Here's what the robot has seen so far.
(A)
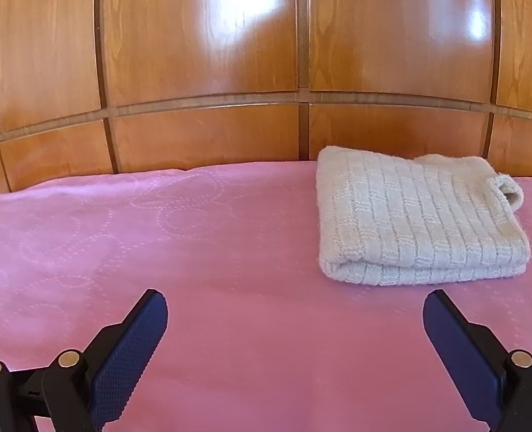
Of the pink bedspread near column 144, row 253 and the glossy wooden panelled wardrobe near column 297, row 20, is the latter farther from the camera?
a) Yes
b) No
a
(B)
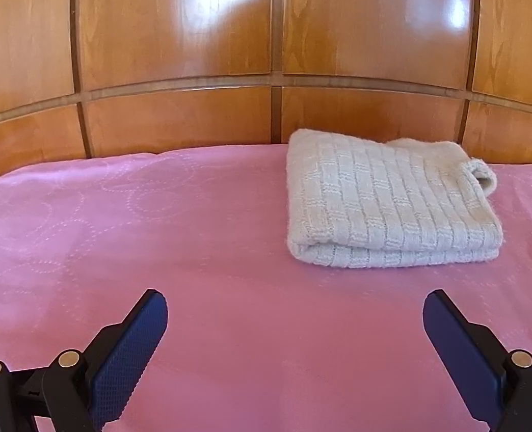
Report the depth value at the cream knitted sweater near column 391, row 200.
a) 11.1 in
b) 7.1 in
a
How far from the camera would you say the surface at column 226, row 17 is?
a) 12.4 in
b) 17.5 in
b
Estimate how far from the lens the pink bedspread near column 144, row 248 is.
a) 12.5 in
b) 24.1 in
a
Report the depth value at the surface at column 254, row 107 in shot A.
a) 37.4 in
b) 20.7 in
b
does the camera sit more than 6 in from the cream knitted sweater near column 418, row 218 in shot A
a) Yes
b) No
a
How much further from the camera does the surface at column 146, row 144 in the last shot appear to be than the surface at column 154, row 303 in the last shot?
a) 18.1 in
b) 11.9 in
a
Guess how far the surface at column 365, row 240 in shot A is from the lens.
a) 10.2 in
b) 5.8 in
a
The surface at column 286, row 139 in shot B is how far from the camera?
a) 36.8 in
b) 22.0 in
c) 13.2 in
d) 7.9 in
b
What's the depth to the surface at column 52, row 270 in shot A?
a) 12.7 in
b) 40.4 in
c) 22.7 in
a
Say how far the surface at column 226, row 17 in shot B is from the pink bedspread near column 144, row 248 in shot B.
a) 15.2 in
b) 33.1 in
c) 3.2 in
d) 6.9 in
a
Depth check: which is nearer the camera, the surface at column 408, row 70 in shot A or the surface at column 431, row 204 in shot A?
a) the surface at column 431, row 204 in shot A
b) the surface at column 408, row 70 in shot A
a
